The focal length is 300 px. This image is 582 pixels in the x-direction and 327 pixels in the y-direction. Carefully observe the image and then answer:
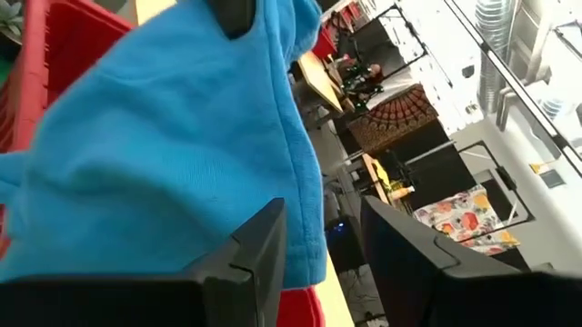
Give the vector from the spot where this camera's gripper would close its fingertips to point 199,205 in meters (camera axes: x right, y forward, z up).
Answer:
(-0.047, 0.012, 0.001)

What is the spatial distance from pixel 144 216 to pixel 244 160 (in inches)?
1.96

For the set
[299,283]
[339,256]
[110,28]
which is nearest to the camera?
[299,283]

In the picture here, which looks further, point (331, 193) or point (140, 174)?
point (331, 193)

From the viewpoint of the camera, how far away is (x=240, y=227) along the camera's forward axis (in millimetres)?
78

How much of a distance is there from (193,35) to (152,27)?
0.02 m

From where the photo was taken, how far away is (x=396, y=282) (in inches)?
3.02

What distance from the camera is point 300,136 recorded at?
0.410 ft

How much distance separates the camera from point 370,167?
286.6 centimetres

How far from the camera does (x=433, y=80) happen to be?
159.42 inches

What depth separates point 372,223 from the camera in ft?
0.30

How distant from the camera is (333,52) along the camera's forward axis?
9.902ft

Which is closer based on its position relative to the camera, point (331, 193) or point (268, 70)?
point (268, 70)

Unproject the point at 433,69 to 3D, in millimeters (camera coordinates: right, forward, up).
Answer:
(1991, 4060, 1303)

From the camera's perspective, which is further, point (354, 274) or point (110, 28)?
point (354, 274)

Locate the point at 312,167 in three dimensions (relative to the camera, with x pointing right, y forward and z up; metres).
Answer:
(0.010, 0.124, -0.002)

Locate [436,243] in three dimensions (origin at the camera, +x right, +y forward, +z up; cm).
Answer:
(3.4, 6.8, -1.8)

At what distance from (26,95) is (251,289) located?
384mm

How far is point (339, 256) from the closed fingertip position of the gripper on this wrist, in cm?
283.8

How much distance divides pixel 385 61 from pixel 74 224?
430.5 cm

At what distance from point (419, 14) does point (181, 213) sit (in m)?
4.70

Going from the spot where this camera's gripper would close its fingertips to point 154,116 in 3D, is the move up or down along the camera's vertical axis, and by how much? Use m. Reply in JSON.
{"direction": "up", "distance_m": 0.040}

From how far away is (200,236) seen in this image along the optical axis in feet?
0.41

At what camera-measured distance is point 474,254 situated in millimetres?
63

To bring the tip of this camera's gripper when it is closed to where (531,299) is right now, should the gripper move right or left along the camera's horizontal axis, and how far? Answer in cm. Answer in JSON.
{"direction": "right", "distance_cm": 2.1}

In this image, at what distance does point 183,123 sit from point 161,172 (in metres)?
0.03

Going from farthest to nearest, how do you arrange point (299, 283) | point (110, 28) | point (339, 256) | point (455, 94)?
point (455, 94) → point (339, 256) → point (110, 28) → point (299, 283)
